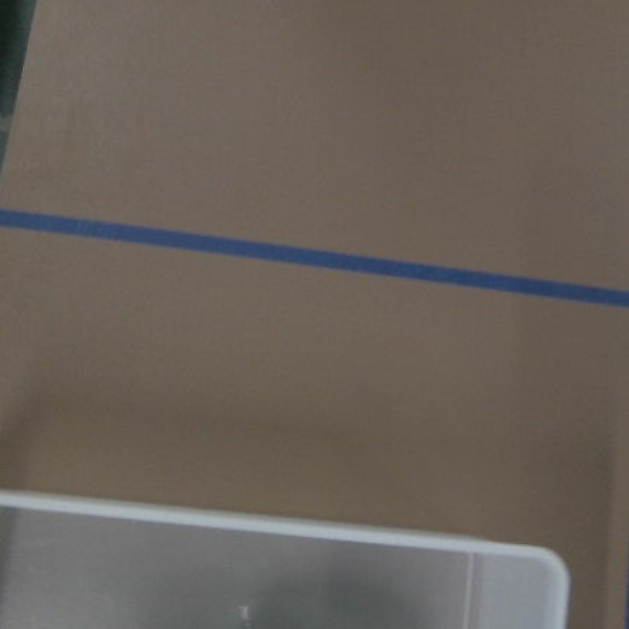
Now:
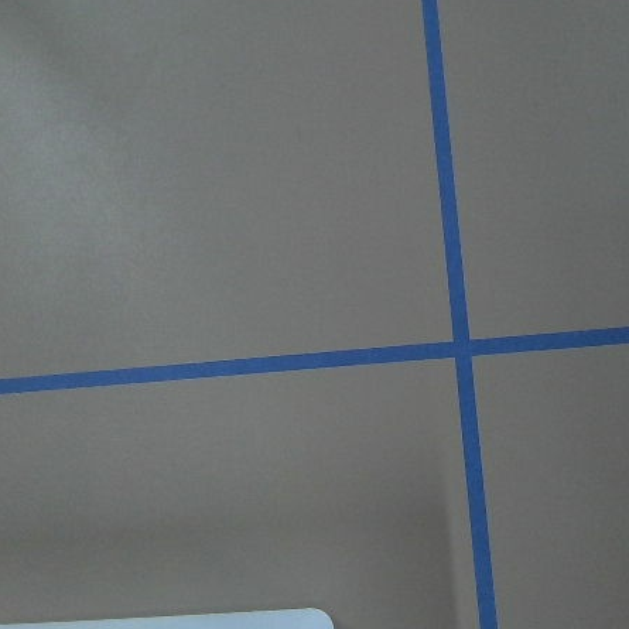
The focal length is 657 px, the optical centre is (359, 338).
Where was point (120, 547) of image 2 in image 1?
[262, 434]
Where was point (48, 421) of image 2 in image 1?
[201, 283]
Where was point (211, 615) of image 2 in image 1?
[355, 523]
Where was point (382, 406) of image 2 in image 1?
[564, 342]
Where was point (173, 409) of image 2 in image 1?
[345, 299]
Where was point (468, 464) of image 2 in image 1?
out of view
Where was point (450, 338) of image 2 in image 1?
out of view
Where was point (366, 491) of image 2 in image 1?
[536, 424]
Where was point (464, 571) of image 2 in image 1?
[620, 522]
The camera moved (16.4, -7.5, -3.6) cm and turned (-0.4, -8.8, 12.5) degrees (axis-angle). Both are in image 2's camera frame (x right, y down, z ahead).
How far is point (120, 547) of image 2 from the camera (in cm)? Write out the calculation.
In image 1: (262, 434)
Lens distortion: small
Corrected for the turn = (262, 434) rotated by (0.4, 8.8, -12.5) degrees = (385, 436)
Parallax in x = 385 − 120 = 265 px
Pixels from centre = 385 − 359 = 26 px
Depth = (focal length × move right − pixels from centre × move ahead) / parallax = (657 × 16.4 − 26 × (-3.6)) / 265 = (10774.8 − (-93.6)) / 265 = 10868.4 / 265 = 41.0 cm
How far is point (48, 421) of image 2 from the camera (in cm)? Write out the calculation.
In image 1: (201, 283)
Lens distortion: small
Corrected for the turn = (201, 283) rotated by (0.4, 8.8, -12.5) degrees = (296, 304)
Parallax in x = 296 − 48 = 248 px
Pixels from centre = 296 − 359 = -63 px
Depth = (focal length × move right − pixels from centre × move ahead) / parallax = (657 × 16.4 − (-63) × (-3.6)) / 248 = (10774.8 − 226.8) / 248 = 10548 / 248 = 42.5 cm
